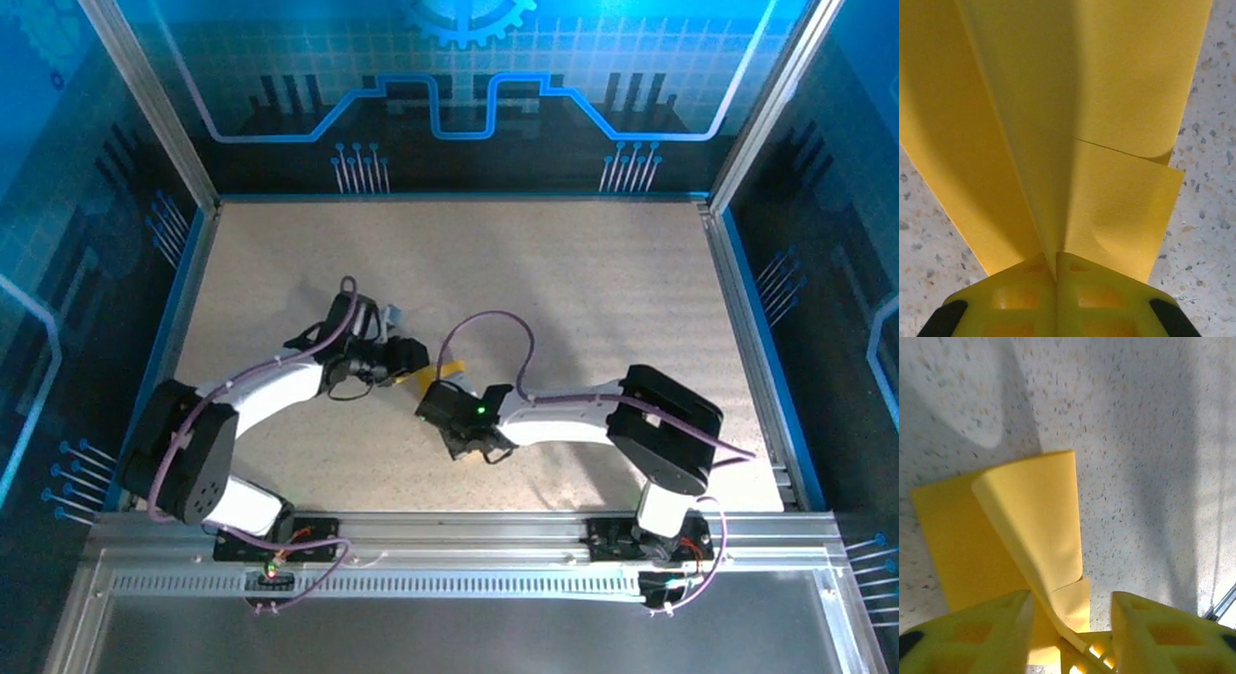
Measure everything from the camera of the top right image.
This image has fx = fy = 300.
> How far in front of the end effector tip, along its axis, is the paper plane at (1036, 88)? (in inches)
Approximately 1.0 in.
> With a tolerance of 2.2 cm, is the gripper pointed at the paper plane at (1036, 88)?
No
